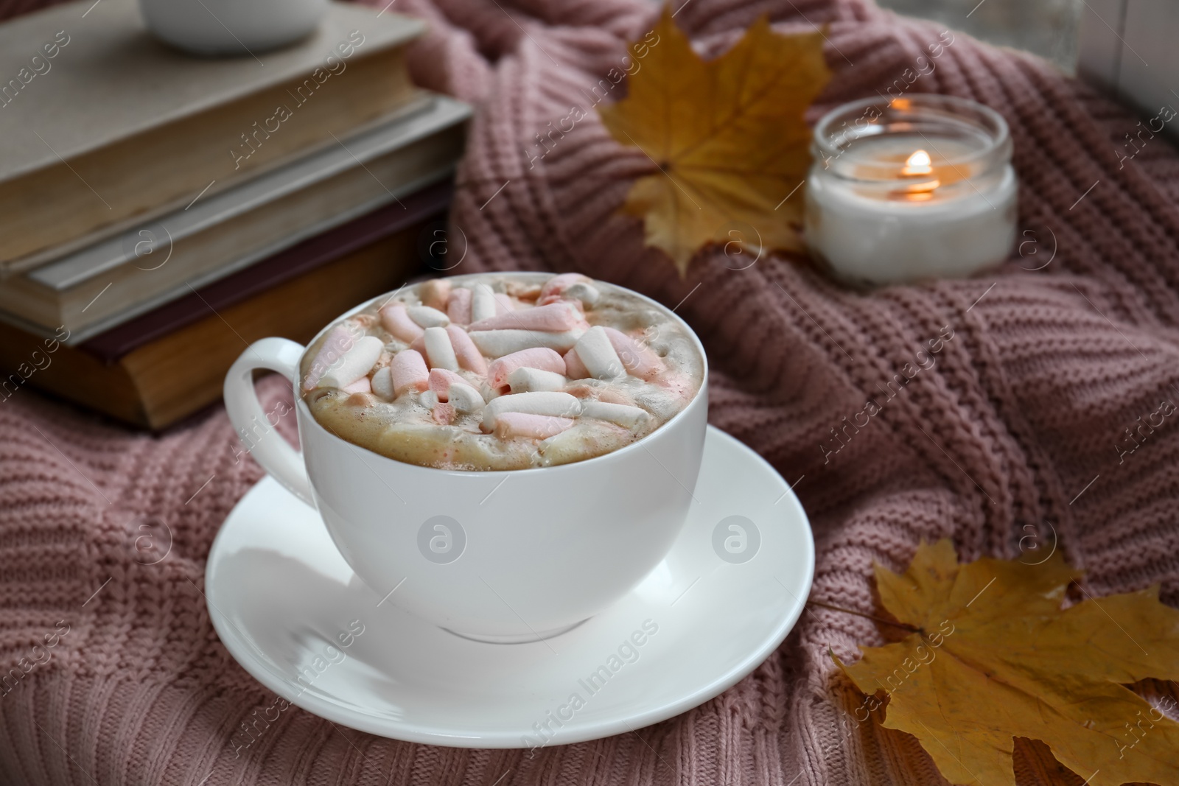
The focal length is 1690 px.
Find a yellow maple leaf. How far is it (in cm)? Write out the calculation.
Location: (721, 138)
Opposite edges: (683, 275), (760, 18)
Size in pixels = √((760 - 683)² + (275 - 18)²) = 268 px
True size ≈ 9.2 cm
Depth = focal length · true size / size in pixels = 1690 · 9.2 / 268 = 58.0 cm
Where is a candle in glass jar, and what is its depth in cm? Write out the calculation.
Location: (911, 190)
Opposite edges: (807, 204), (1013, 176)
Size in pixels = √((1013 - 807)² + (204 - 176)²) = 208 px
True size ≈ 6.7 cm
Depth = focal length · true size / size in pixels = 1690 · 6.7 / 208 = 54.4 cm
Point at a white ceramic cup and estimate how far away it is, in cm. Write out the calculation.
Location: (483, 514)
Opposite edges: (247, 447), (671, 542)
Size in pixels = √((671 - 247)² + (542 - 447)²) = 435 px
True size ≈ 10.9 cm
Depth = focal length · true size / size in pixels = 1690 · 10.9 / 435 = 42.3 cm
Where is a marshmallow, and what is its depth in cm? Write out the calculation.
Location: (522, 341)
Opposite edges: (471, 339), (581, 336)
Size in pixels = √((581 - 471)² + (339 - 336)²) = 110 px
True size ≈ 2.8 cm
Depth = focal length · true size / size in pixels = 1690 · 2.8 / 110 = 43.0 cm
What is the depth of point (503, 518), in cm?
41.0
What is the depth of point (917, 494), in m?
0.504
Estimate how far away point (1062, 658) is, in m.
0.451
